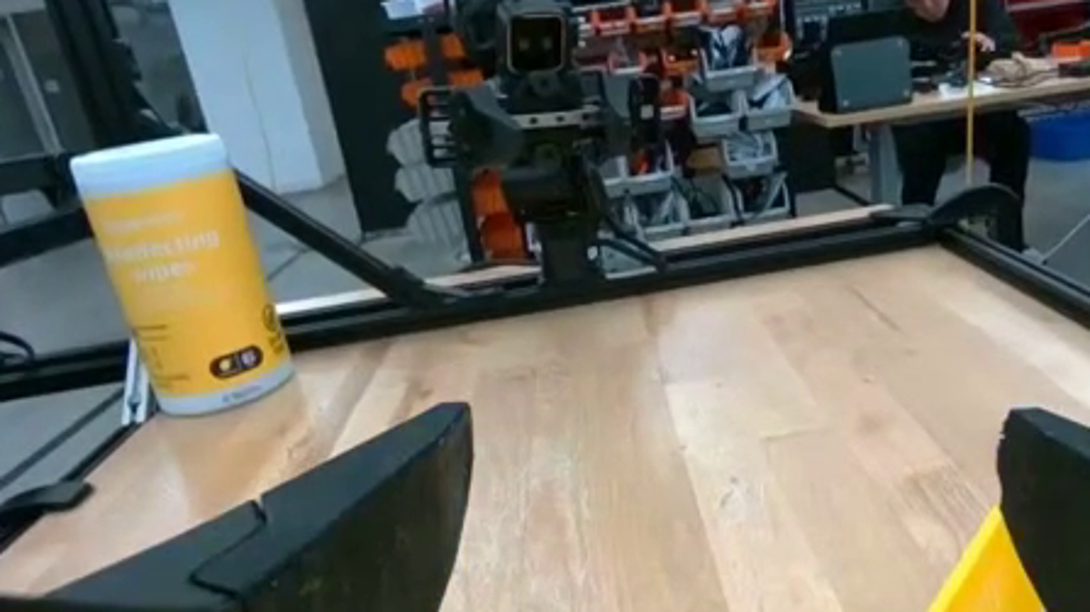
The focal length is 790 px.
Q1. Which way should I slide the picture under the crop box to centre the cylinder located at [157, 186], right or left?
A1. right

Q2. Does dragging the cylinder located at [157, 186] leftward take it away from the middle of the image?
A2. yes

